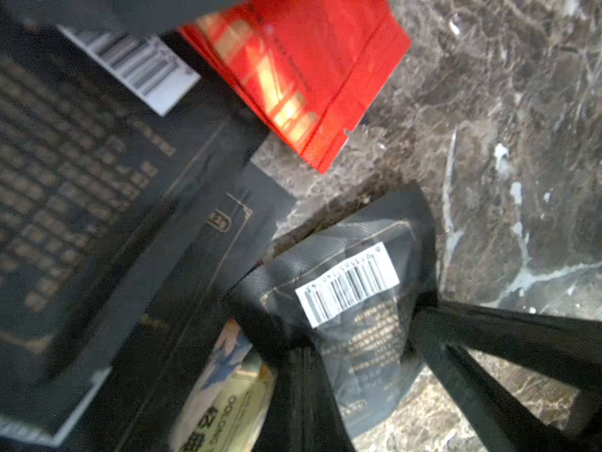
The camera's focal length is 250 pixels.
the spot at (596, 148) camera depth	0.147 metres
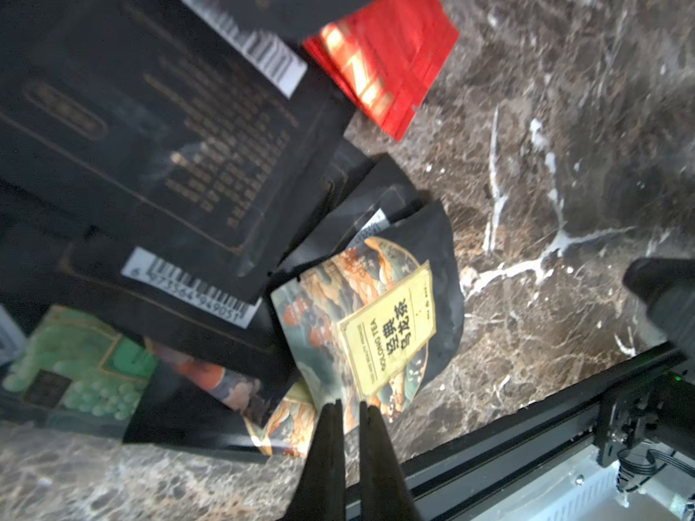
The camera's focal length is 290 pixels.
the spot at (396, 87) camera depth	0.108 metres
